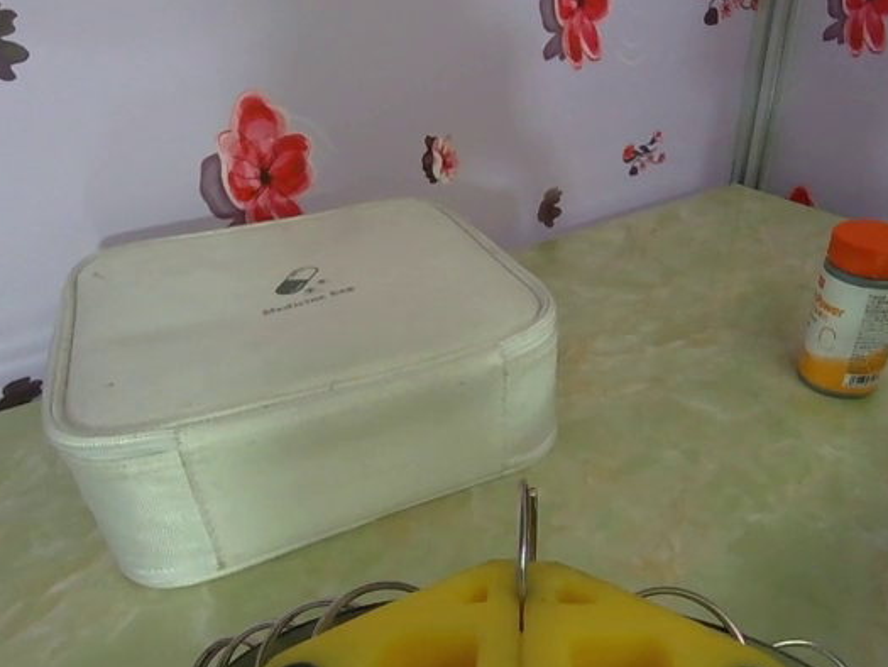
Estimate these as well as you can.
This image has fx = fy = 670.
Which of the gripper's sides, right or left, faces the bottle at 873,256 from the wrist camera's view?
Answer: right
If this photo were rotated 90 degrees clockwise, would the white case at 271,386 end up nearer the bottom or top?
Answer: top
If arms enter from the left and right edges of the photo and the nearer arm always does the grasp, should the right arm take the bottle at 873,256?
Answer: yes
